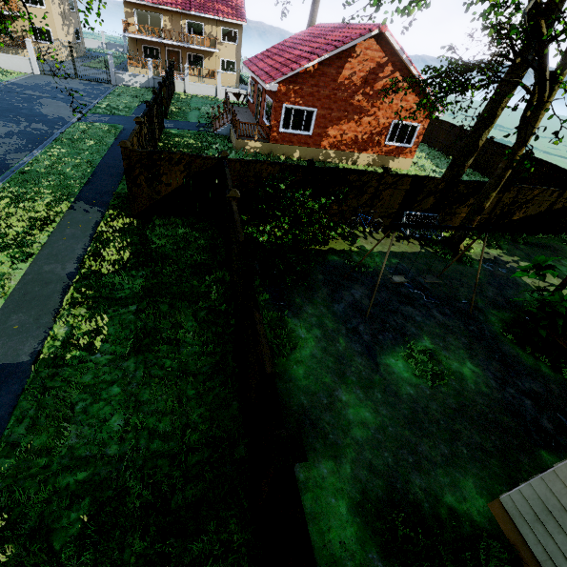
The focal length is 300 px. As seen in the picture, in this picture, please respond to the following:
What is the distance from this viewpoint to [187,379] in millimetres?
6096

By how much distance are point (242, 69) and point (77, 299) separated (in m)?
60.5

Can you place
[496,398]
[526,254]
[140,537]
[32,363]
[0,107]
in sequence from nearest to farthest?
1. [140,537]
2. [32,363]
3. [496,398]
4. [526,254]
5. [0,107]

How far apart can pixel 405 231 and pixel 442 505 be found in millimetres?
10565

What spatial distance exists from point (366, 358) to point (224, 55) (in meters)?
43.3

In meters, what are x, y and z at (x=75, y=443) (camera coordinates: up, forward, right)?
(-2.67, 5.01, -3.47)

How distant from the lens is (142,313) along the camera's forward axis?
7378mm

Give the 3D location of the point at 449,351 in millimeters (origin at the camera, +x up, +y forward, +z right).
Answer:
(-1788, 8163, 4367)

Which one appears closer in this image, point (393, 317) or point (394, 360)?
point (394, 360)

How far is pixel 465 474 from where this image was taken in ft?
18.8

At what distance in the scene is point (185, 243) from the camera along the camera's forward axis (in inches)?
382

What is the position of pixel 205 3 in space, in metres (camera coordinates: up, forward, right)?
(32.00, 34.50, -8.95)

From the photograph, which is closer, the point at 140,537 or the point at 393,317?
the point at 140,537

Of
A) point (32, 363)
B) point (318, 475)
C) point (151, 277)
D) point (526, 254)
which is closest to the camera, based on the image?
point (318, 475)

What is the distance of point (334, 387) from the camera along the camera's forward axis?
21.5 feet

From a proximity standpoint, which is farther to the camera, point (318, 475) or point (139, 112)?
point (139, 112)

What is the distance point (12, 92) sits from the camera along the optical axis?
21.0 meters

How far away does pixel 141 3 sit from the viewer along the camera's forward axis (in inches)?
1274

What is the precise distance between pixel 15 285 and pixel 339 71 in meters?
17.6

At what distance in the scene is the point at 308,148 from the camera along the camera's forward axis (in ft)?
61.7

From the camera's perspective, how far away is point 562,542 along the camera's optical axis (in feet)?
14.0

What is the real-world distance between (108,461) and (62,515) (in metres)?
0.79

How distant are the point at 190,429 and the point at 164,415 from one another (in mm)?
625
